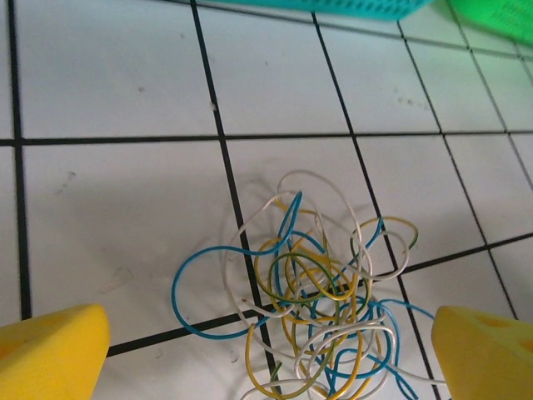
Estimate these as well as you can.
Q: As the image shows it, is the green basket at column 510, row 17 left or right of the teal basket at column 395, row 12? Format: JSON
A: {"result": "right"}
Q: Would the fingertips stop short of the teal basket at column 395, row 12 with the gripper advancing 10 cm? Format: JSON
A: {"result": true}
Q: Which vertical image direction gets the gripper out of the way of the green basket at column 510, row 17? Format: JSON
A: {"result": "down"}
